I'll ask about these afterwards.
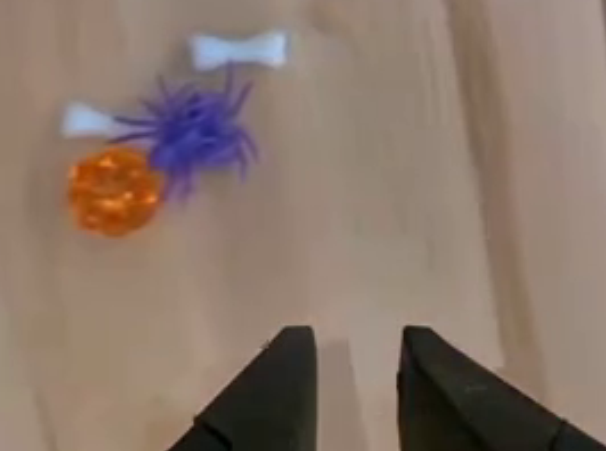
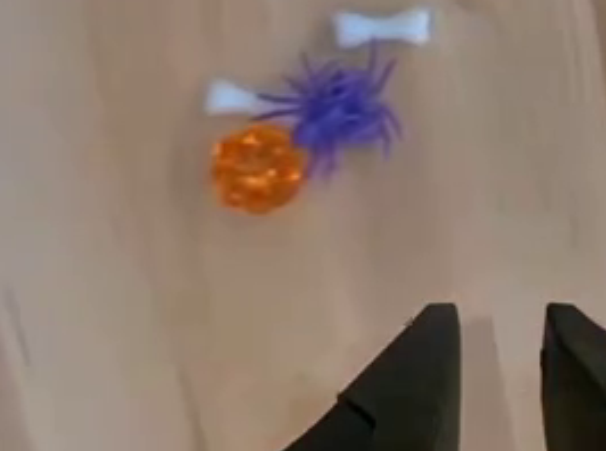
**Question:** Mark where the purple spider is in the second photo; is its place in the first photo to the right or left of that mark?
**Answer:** left

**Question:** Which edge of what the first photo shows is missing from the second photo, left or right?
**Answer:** right

